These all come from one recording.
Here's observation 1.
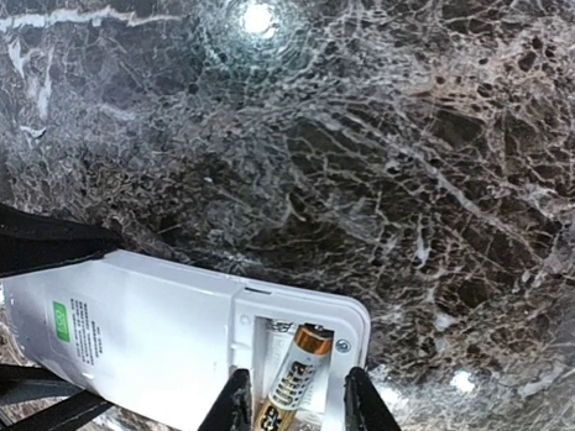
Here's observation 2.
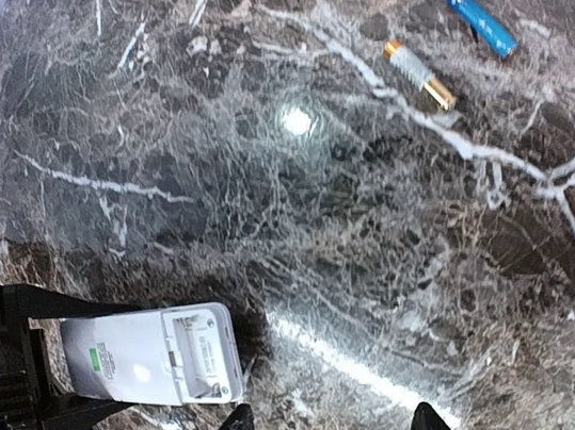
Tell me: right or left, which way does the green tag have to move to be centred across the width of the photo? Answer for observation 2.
Right.

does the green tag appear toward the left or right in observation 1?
Left.

